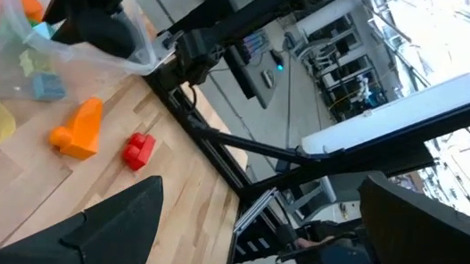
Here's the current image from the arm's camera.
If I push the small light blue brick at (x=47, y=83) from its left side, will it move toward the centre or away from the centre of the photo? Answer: toward the centre
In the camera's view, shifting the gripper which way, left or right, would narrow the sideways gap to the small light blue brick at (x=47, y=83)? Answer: left
